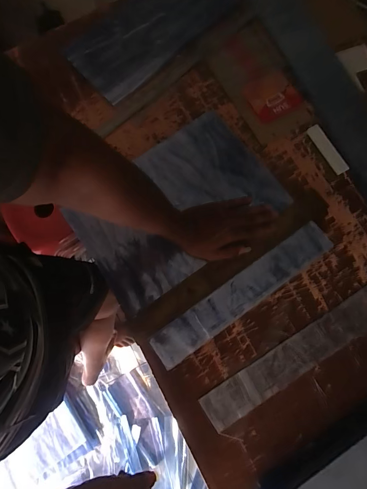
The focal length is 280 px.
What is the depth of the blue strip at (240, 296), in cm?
52.0
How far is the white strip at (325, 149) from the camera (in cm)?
58.4
